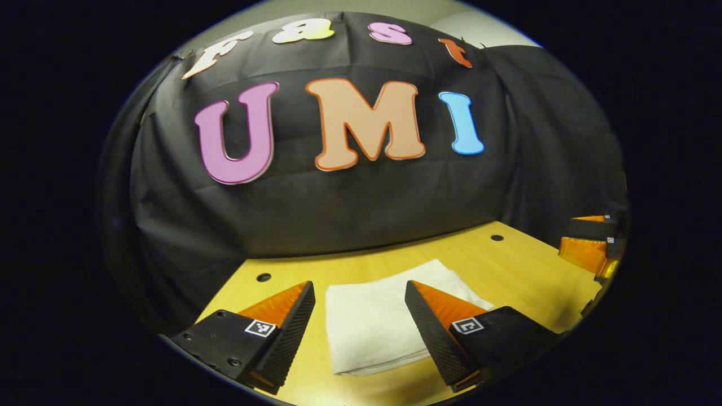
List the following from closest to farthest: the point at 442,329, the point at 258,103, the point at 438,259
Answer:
the point at 442,329, the point at 258,103, the point at 438,259

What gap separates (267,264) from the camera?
0.56 meters

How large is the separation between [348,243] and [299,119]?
0.46m

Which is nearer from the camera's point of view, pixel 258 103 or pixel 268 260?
pixel 258 103

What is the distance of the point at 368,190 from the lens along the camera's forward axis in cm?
52.2

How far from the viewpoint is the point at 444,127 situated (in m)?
0.51

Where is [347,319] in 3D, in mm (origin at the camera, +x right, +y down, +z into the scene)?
(-29, 268, 309)

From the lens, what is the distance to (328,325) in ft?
0.96

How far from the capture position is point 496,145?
0.57m

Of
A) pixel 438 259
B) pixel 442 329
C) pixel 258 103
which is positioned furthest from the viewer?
pixel 438 259

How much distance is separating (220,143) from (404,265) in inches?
26.91

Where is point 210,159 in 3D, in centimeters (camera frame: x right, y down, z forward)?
(-44.9, -16.2, 38.2)

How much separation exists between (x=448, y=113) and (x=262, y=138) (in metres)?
0.60

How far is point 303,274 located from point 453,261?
45.8cm

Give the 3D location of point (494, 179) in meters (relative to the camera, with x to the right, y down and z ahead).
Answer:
(0.573, -0.136, 0.613)

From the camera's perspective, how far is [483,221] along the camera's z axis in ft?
2.20

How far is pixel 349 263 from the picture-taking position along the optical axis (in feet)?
1.79

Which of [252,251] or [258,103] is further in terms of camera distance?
[252,251]

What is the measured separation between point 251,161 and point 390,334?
570 millimetres

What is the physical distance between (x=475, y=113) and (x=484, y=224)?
54.5 cm

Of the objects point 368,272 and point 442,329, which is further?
point 368,272

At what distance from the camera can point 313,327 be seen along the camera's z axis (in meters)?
0.29

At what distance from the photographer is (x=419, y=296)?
11.8 centimetres
